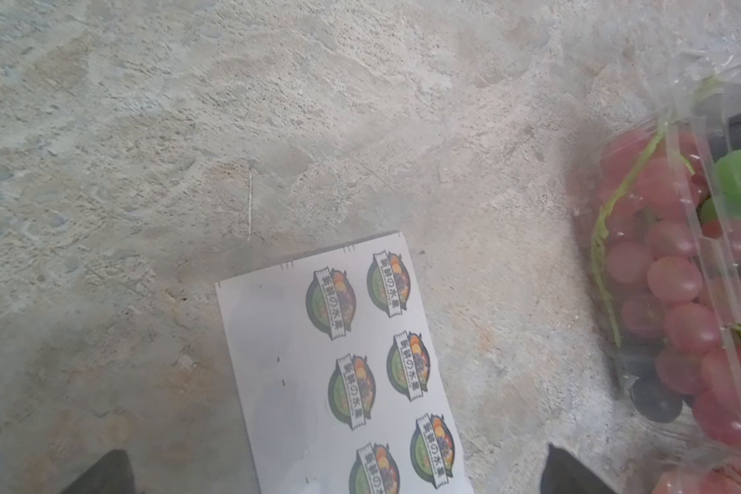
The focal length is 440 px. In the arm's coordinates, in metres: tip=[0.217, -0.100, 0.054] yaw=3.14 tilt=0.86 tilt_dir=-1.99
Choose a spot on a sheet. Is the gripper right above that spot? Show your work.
Sheet: at (343, 399)
Where the gripper would land: (276, 430)
Gap right in the image ≈ 0.022 m
Gap up in the image ≈ 0.007 m
Image right, in the arm's axes = (cos(yaw), sin(yaw)) = (cos(3.14), sin(3.14)) = (-1.000, 0.002)
Image up, in the arm's axes = (-sin(yaw), cos(yaw)) = (-0.002, -1.000)
Move = gap right × image right + gap up × image up = 0.022 × (-1.000, 0.002) + 0.007 × (-0.002, -1.000) = (-0.022, -0.007) m
Target = tip + move = (0.217, -0.100) + (-0.022, -0.007) = (0.195, -0.107) m
Distance to move = √((-0.022)² + (-0.007)²) = 0.023 m
Lined up (within 0.02 m)? 0.023 ≥ 0.02, so no
